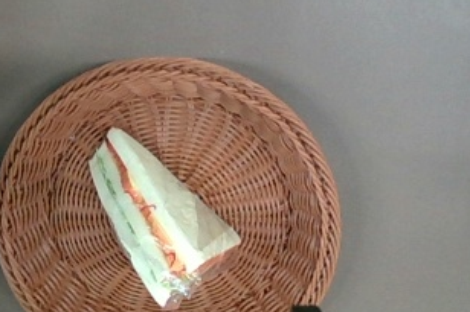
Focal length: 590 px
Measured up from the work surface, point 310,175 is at 52 mm.
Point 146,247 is 104 mm above the work surface.
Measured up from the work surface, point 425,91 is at 0 mm.
